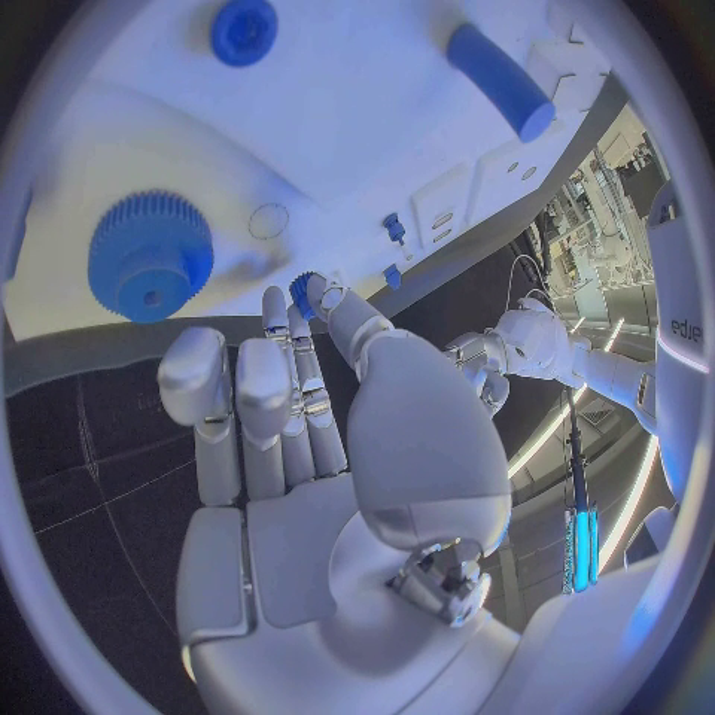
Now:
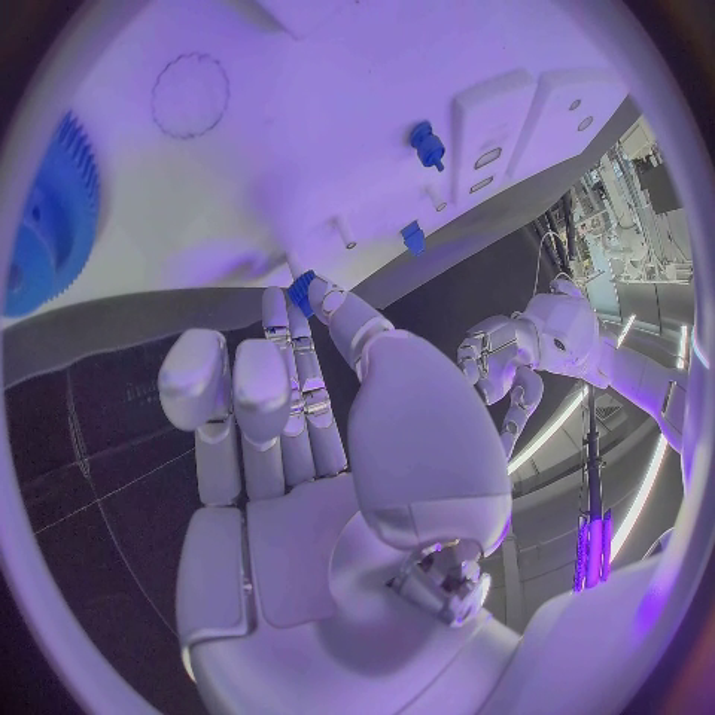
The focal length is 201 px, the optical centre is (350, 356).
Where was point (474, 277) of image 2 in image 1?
[453, 300]
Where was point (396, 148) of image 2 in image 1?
[375, 228]
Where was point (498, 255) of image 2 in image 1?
[475, 278]
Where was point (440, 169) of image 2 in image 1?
[401, 243]
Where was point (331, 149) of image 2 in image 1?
[335, 237]
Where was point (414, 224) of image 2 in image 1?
[393, 266]
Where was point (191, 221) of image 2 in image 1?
[251, 276]
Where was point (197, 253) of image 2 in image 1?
[247, 294]
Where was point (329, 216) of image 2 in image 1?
[331, 270]
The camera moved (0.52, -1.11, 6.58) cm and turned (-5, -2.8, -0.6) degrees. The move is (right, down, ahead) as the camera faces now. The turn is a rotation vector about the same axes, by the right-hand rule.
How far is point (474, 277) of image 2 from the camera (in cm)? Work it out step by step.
Same point in image 1: (453, 300)
Lens distortion: too large to triangulate
Depth ≈ 57.8 cm
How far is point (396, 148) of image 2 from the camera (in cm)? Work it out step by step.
Same point in image 1: (375, 228)
Lens distortion: too large to triangulate
Depth ≈ 8.4 cm
